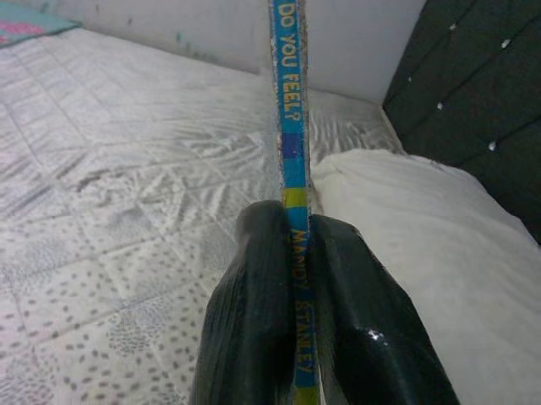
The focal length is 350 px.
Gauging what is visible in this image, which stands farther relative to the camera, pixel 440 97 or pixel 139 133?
pixel 440 97

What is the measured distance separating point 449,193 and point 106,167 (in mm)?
586

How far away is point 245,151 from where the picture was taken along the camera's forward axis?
80.9 cm

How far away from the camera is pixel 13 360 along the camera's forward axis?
34.2 cm

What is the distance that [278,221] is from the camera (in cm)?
8.2

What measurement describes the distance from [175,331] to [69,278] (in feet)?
0.50

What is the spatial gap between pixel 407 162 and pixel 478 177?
205 mm

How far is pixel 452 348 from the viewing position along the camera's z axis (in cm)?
32.0

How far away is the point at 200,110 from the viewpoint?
3.041 feet

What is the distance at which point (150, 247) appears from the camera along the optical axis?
1.640 feet

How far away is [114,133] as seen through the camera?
2.380ft

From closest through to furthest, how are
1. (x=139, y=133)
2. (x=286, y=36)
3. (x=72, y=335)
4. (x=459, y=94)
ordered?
1. (x=286, y=36)
2. (x=72, y=335)
3. (x=139, y=133)
4. (x=459, y=94)

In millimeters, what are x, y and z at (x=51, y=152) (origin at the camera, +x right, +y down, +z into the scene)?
(-409, -94, 626)

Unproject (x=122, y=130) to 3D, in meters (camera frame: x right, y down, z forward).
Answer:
(-0.334, -0.160, 0.746)

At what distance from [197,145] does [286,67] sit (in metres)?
0.72

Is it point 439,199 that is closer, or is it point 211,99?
point 439,199

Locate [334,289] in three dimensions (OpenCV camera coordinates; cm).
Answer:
(1.1, 1.7, 6.6)

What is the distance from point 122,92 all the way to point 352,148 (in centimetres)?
63.6

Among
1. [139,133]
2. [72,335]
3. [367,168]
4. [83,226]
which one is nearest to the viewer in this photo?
[72,335]

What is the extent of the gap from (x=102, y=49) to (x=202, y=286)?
3.388ft

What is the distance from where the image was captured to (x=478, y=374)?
0.30 metres

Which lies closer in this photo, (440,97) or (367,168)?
(367,168)

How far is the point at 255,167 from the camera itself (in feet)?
2.50
